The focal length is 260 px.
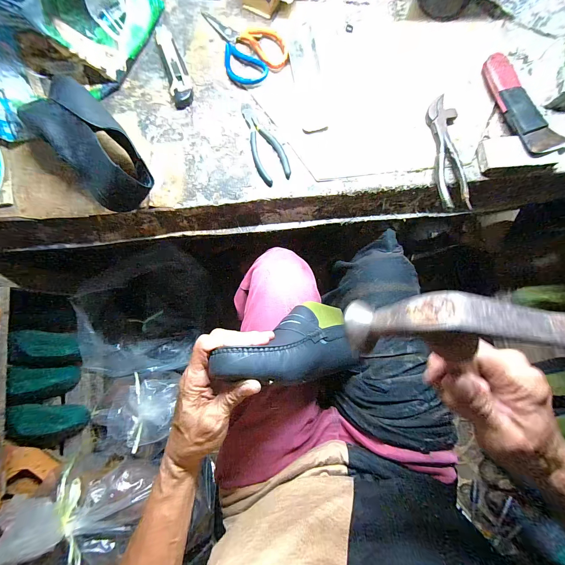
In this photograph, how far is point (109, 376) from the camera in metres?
0.819

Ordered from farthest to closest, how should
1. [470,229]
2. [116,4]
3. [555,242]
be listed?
[470,229]
[555,242]
[116,4]

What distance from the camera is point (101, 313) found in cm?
79.7

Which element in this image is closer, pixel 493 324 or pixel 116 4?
pixel 493 324

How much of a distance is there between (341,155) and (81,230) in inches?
18.72

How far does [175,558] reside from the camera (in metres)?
0.285

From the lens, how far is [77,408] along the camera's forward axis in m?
0.725

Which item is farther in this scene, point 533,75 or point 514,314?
point 533,75

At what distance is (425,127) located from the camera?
425 mm

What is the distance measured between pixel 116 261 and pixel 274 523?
772 mm

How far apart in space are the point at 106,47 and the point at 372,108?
0.449 meters

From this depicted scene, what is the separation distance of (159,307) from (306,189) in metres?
0.685

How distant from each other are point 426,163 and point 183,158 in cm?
39.7

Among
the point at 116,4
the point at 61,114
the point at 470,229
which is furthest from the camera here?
the point at 470,229

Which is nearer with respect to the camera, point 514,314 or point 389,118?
point 514,314

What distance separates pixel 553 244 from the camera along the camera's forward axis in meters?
0.564

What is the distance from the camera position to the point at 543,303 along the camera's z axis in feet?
2.078

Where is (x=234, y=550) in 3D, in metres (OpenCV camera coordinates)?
(-0.051, 0.286, 0.281)

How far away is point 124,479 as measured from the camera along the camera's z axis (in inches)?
23.14

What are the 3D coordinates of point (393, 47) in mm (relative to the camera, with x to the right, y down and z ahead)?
(193, -407, 458)

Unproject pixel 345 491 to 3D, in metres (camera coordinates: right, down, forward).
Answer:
(0.077, 0.254, 0.321)

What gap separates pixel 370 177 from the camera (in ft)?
1.398

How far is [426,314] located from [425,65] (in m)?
0.518
